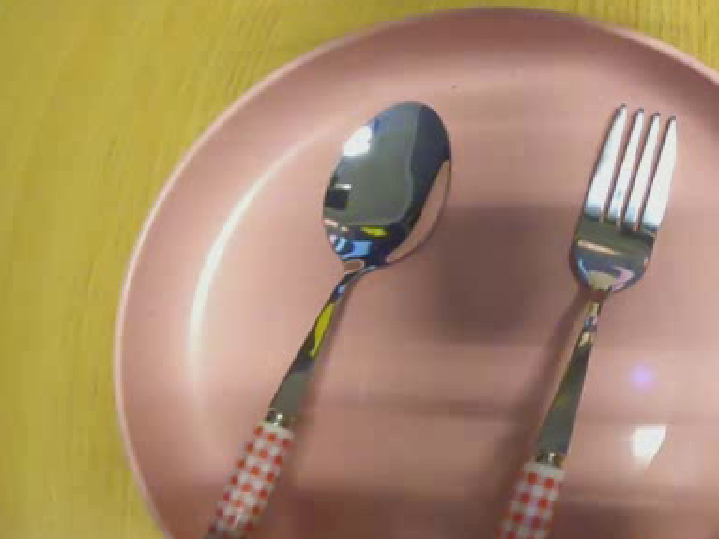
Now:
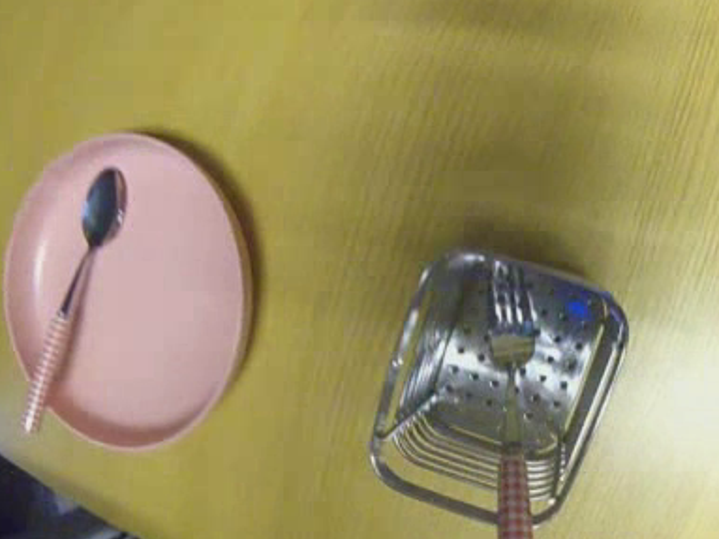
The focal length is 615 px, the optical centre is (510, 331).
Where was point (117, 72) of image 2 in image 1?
out of view
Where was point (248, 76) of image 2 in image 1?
out of view
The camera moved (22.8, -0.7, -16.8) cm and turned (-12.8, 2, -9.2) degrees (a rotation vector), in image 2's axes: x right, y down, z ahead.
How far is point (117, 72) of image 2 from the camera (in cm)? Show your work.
In image 1: out of view, so can't triangulate
Estimated depth ≈ 32.9 cm
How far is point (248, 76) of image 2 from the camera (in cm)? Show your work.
In image 1: out of view, so can't triangulate
Estimated depth ≈ 31.6 cm
